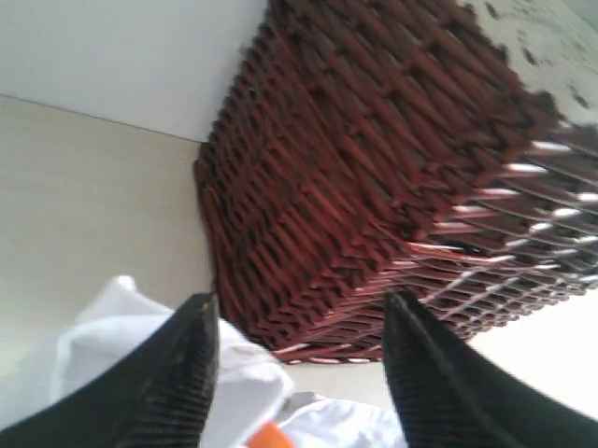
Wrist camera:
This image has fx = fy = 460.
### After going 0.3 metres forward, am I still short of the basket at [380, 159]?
nope

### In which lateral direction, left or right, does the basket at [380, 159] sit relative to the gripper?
right

